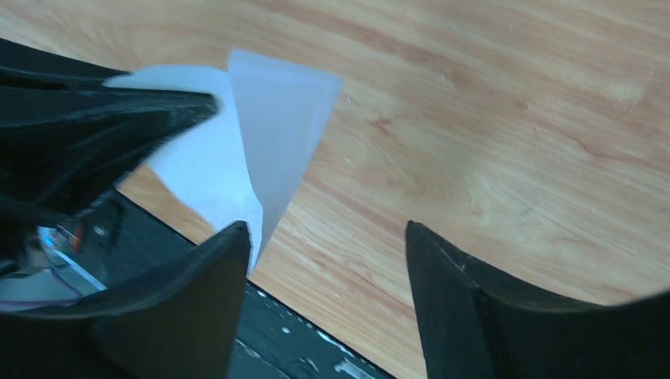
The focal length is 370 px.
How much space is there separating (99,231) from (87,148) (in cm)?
37.3

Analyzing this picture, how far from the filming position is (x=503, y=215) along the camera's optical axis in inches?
11.65

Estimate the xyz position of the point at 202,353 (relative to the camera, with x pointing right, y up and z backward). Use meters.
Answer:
(-0.034, -0.042, -0.093)

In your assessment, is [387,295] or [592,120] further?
[387,295]

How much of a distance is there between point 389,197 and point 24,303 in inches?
21.96

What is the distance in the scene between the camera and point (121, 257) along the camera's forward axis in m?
0.443

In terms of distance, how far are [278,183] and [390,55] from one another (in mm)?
196

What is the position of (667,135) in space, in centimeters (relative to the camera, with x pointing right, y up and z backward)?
(22.9, 3.8, -25.4)

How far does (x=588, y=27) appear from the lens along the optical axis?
0.263m

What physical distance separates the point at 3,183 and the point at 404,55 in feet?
0.909

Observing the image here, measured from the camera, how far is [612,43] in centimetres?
25.9

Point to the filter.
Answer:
(278, 144)

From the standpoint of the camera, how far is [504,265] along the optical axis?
0.982 ft

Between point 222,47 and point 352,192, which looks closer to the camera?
point 352,192

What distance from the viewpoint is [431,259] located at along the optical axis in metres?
0.109

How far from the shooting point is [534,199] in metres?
0.287

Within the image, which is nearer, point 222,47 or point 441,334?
point 441,334

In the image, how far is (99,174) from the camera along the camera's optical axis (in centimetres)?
15.7
